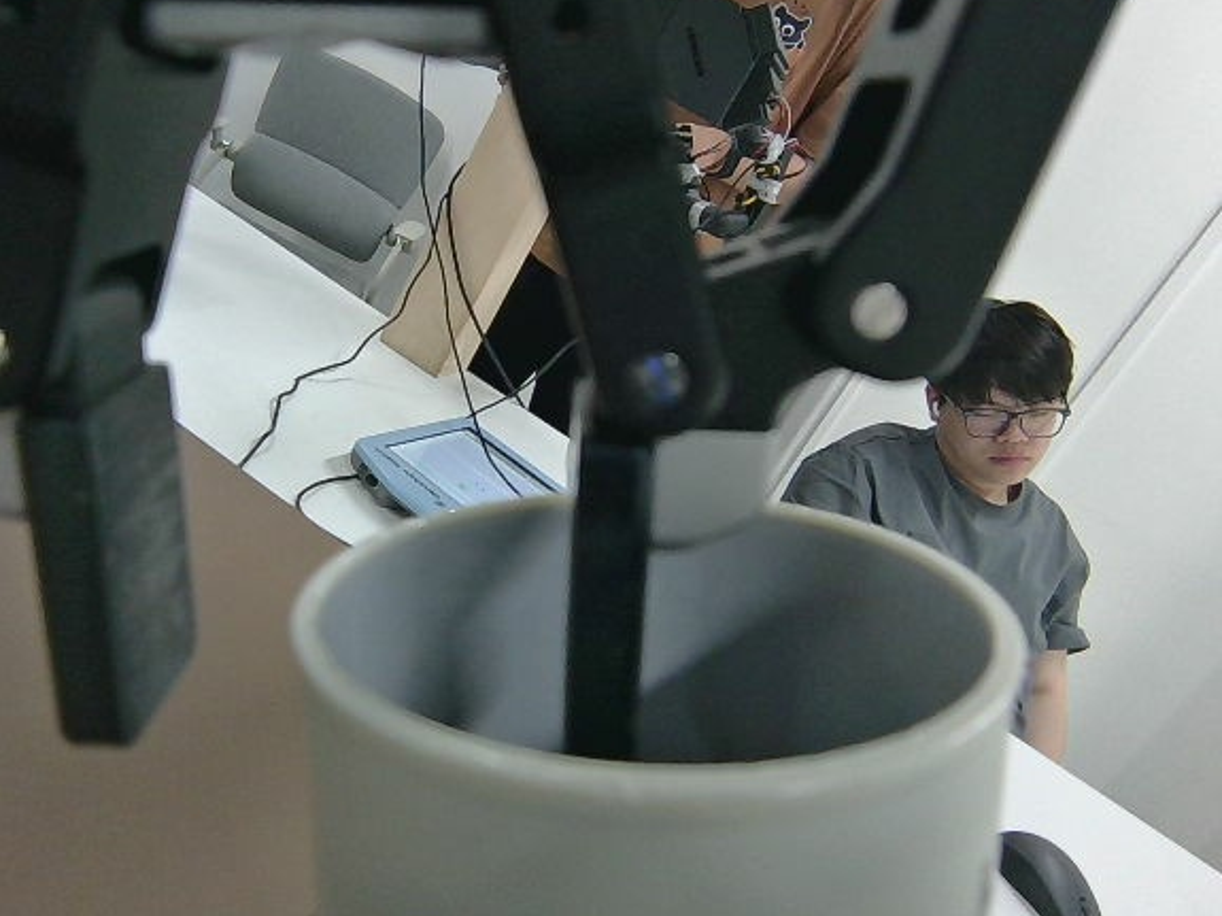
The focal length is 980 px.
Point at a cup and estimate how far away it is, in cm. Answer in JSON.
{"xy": [500, 815], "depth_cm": 8.7}
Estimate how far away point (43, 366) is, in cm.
9.2
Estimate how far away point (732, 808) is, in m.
0.083
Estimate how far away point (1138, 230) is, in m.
2.094
